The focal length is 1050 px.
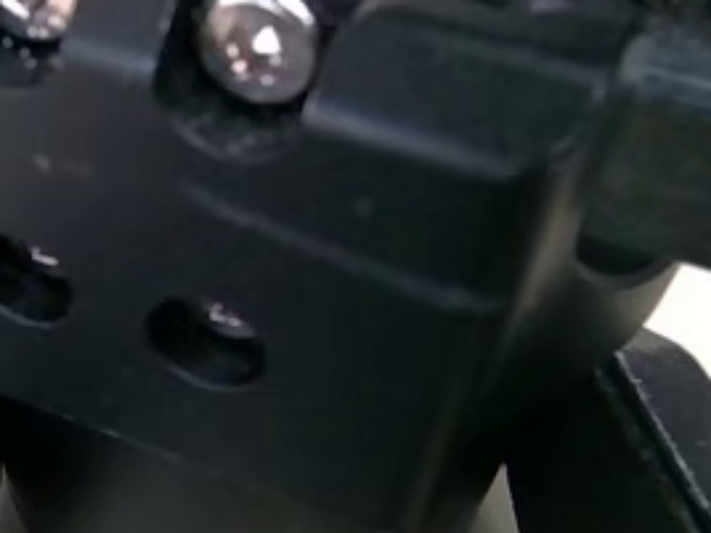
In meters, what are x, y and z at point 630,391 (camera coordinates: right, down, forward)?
(0.018, 0.008, 0.073)

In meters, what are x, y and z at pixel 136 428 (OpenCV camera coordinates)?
(-0.012, 0.009, 0.056)

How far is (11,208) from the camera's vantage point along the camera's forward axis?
0.049 metres

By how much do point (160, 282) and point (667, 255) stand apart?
0.084 ft

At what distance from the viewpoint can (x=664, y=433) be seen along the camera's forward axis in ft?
0.228

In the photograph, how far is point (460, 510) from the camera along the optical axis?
0.244 feet

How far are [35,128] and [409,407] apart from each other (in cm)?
2.2

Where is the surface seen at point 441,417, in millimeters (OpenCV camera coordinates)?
(4, 7, 52)

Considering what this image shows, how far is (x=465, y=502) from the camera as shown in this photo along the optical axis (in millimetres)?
75

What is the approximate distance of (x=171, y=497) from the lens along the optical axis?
68mm

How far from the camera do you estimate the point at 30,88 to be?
4.6cm

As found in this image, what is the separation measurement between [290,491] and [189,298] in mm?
13

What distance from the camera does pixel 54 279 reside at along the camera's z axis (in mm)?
54

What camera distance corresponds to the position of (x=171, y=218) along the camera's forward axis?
48mm

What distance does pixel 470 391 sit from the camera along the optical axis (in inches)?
2.02
